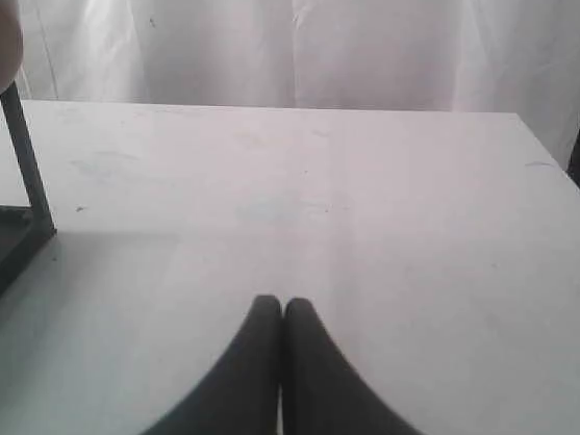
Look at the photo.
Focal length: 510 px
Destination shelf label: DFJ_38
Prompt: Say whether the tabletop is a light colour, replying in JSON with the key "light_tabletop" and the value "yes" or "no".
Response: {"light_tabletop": "yes"}

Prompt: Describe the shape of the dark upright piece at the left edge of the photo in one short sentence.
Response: It is a thin, straight bar that leans slightly.

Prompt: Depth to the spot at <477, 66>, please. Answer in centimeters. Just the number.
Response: 75.6

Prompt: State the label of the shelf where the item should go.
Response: DFJ_38

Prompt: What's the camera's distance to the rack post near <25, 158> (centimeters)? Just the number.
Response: 41.5

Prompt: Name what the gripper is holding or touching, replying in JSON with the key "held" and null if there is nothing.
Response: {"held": null}

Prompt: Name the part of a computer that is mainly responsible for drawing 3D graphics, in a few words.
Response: The graphics processor (GPU)

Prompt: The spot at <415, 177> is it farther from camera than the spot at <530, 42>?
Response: no

